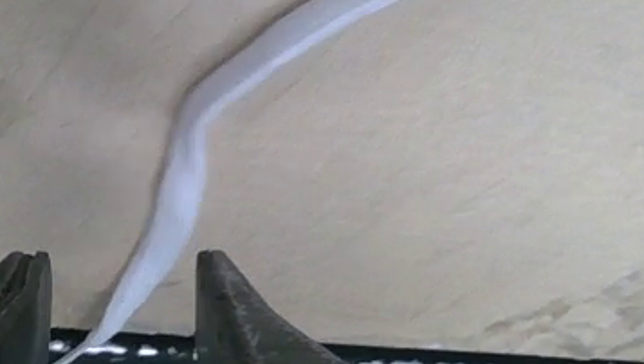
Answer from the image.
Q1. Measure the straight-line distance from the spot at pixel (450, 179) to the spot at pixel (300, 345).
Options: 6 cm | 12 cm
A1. 12 cm

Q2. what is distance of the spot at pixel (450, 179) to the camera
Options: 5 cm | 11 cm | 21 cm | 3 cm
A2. 21 cm

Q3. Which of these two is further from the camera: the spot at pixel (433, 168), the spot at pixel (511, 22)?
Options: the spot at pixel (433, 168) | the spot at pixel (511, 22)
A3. the spot at pixel (433, 168)

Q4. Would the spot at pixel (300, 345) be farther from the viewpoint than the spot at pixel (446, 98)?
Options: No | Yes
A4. No

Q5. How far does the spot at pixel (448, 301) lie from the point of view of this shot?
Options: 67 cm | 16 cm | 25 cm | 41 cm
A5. 25 cm

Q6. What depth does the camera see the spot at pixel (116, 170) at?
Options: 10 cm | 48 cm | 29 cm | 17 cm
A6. 17 cm

